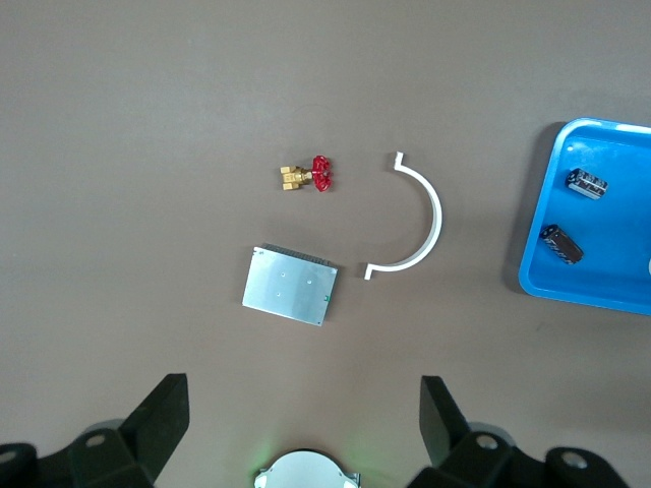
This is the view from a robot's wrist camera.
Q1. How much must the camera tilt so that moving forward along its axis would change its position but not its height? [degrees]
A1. approx. 77 deg

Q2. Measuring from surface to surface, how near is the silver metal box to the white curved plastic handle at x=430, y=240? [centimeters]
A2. approx. 4.3 centimeters

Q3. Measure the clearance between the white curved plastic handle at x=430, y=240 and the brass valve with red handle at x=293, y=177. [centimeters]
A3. approx. 8.7 centimeters

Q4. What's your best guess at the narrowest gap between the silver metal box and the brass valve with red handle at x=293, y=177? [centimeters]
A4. approx. 8.6 centimeters

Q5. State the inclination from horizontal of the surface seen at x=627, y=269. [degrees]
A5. approx. 1 deg

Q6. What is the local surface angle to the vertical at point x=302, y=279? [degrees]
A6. approx. 89 deg

